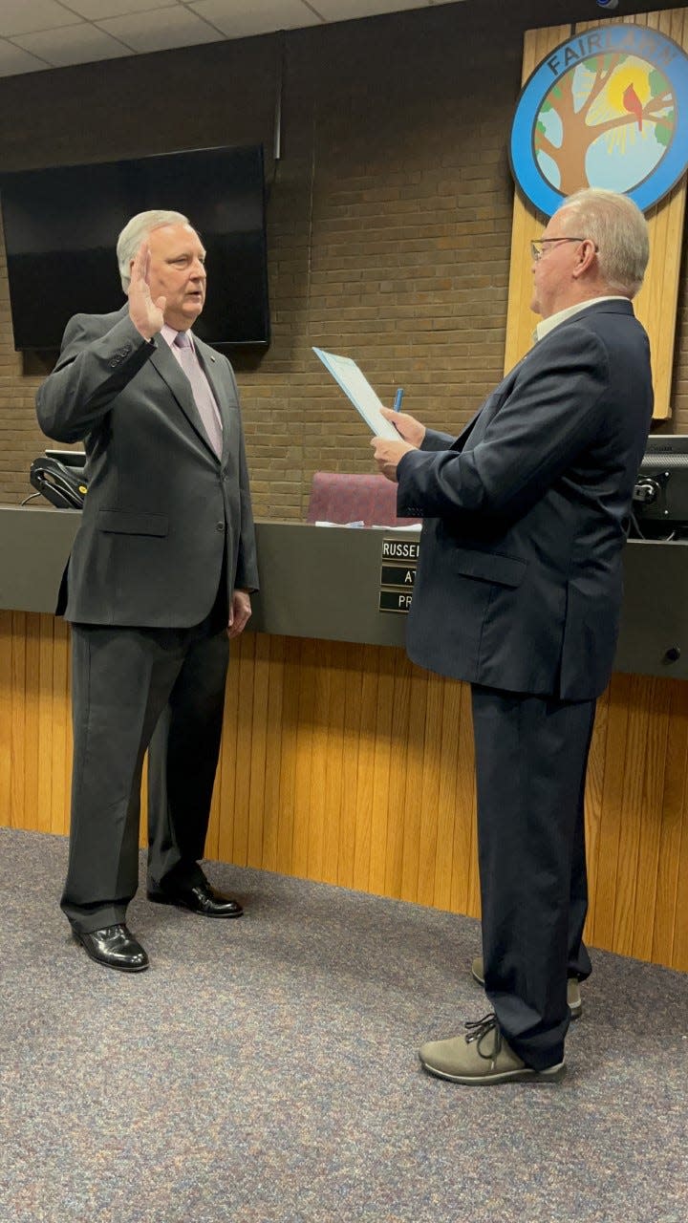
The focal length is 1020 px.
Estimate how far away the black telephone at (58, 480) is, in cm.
272.5
